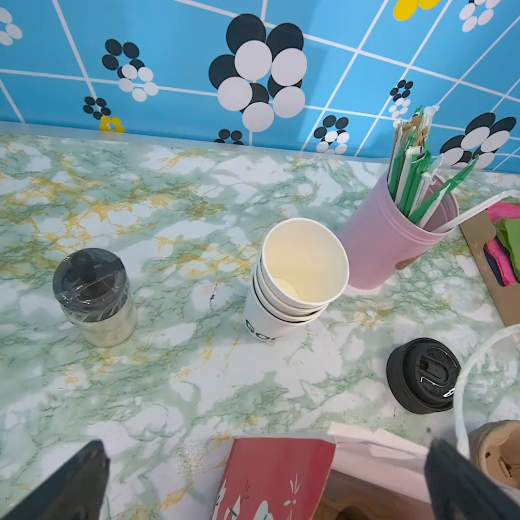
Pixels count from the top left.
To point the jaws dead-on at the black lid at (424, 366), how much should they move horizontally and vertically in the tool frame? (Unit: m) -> Right by 0.213 m, down by 0.210 m.
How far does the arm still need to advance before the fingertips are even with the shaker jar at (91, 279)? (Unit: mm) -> 202 mm.
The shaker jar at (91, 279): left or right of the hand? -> Left.
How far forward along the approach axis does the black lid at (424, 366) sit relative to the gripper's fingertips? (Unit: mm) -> 264 mm.
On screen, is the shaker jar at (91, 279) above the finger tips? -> Yes.
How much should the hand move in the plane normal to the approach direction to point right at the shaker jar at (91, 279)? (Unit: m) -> Left by 0.156 m, down by 0.053 m.
